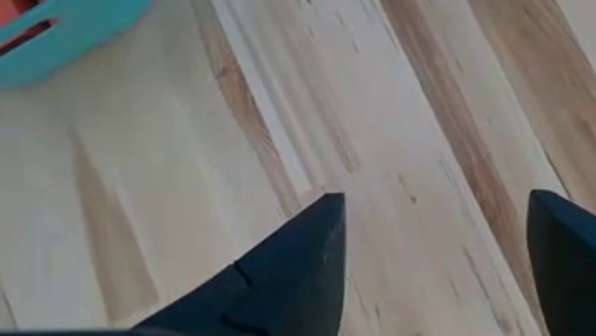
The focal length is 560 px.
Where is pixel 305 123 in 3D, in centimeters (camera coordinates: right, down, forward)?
(0.5, -2.5, 31.7)

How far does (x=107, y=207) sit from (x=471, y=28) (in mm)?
231

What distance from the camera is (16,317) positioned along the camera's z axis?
0.355m

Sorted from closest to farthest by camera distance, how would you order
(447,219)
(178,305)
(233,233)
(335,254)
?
1. (178,305)
2. (335,254)
3. (447,219)
4. (233,233)

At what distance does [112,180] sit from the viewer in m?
0.344

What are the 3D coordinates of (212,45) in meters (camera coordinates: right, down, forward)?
(-0.048, -0.071, 0.332)

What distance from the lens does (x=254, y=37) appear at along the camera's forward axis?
1.070ft

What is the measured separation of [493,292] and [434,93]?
11.1 centimetres

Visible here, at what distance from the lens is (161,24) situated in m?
0.340

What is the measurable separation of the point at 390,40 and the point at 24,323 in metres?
0.263

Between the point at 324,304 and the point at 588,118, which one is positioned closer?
the point at 324,304

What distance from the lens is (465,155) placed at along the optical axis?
0.970ft

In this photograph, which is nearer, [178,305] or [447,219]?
[178,305]

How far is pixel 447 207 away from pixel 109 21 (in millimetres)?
210

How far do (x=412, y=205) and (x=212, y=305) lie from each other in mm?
245

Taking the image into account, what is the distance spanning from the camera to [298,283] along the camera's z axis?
2.89 inches

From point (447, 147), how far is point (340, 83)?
7.0 centimetres

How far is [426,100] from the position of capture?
11.86 inches

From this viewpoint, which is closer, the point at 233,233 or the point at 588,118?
the point at 588,118

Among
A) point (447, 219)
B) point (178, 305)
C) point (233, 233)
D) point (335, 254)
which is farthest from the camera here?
point (233, 233)

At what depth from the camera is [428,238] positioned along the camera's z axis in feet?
0.983

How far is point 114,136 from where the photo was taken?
0.344 meters

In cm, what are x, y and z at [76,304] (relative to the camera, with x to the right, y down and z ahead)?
(-12.2, 7.6, 34.7)
